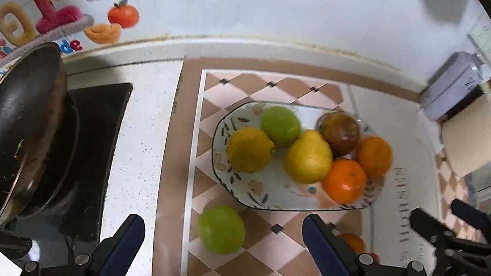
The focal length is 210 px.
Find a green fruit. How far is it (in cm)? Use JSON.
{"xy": [221, 231], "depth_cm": 21.8}
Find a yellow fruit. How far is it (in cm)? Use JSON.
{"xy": [308, 161], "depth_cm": 22.8}
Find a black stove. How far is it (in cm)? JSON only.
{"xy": [58, 228], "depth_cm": 25.5}
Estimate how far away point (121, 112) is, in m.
0.328
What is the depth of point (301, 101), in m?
0.332
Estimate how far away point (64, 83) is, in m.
0.205
